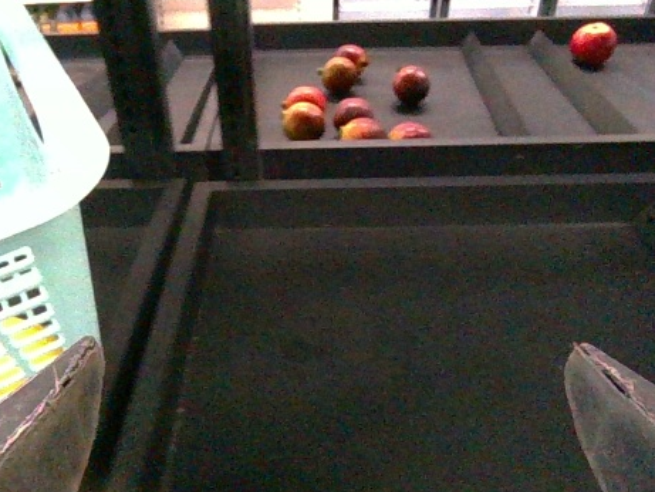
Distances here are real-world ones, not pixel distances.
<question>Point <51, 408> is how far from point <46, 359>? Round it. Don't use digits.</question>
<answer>Twenty-five centimetres</answer>
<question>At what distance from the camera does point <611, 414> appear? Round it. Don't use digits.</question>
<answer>Nine centimetres</answer>
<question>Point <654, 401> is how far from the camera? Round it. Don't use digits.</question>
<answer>Nine centimetres</answer>
